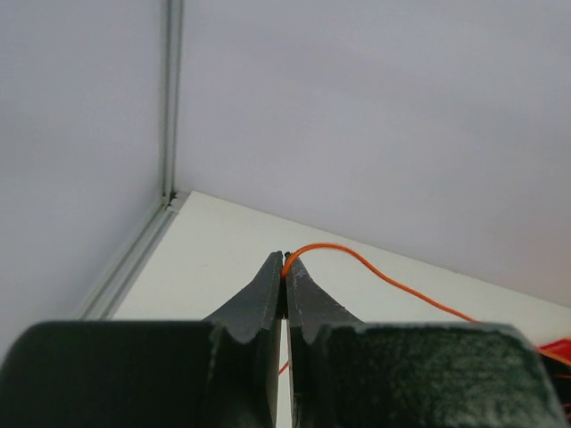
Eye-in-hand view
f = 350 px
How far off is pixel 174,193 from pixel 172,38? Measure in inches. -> 14.5 in.
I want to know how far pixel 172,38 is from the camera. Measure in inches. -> 24.1 in.
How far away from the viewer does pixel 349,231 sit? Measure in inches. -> 33.9 in.
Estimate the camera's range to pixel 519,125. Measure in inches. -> 24.7 in.
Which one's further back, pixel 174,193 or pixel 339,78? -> Pixel 174,193.
